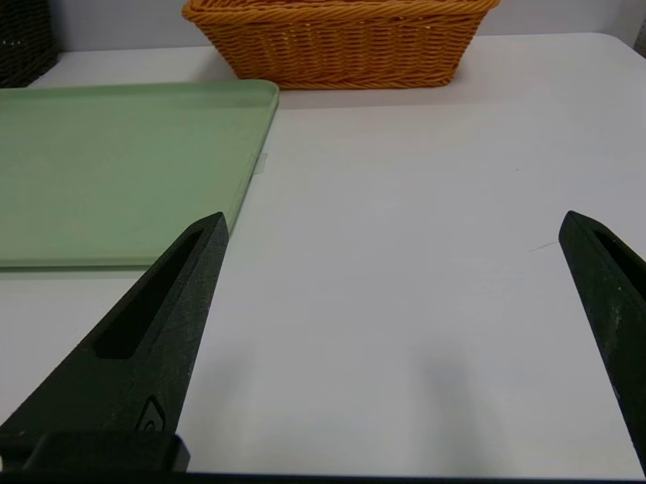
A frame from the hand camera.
Question: Out of the spot at pixel (402,150) and the spot at pixel (55,136), which is closer in?
(A) the spot at pixel (55,136) (B) the spot at pixel (402,150)
Answer: (B) the spot at pixel (402,150)

Question: Measure how far the spot at pixel (323,390) and the spot at pixel (315,110) are from each other.
(A) 29.5 centimetres (B) 50.1 centimetres
Answer: (A) 29.5 centimetres

Question: in the picture how much farther away the spot at pixel (2,56) is than the spot at pixel (323,390)
(A) 81.5 centimetres (B) 29.2 centimetres (C) 48.8 centimetres (D) 17.5 centimetres
Answer: (B) 29.2 centimetres

Question: camera to the spot at pixel (604,147) distance pls
(A) 114.2 centimetres (B) 17.9 centimetres (C) 61.6 centimetres (D) 33.2 centimetres
Answer: (D) 33.2 centimetres

